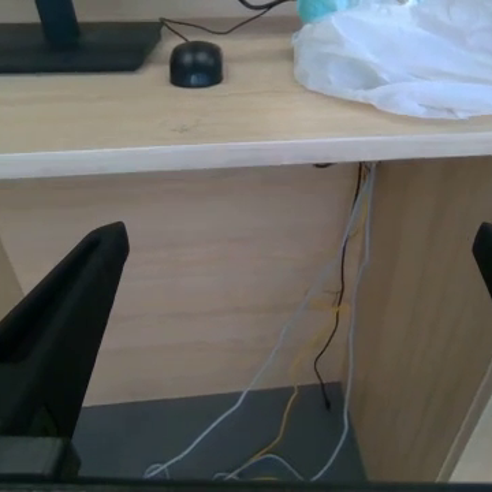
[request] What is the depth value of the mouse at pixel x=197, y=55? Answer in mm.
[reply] 417 mm
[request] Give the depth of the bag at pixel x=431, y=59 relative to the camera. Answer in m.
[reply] 0.346 m
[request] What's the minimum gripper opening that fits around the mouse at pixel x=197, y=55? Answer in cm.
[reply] 4.9 cm
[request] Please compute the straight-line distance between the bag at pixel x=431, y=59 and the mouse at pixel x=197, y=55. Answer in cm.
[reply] 21.2 cm
